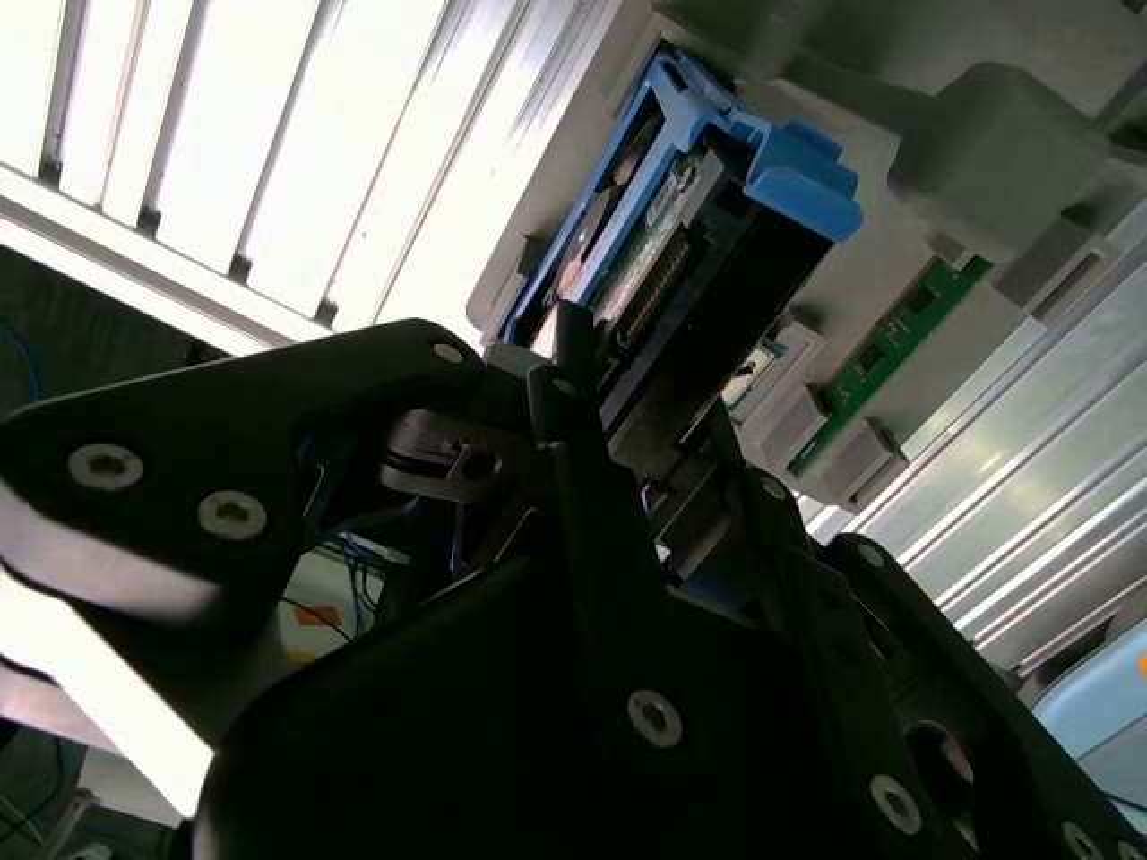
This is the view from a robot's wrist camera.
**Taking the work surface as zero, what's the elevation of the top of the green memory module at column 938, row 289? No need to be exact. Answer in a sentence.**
Its top is 3 centimetres up.

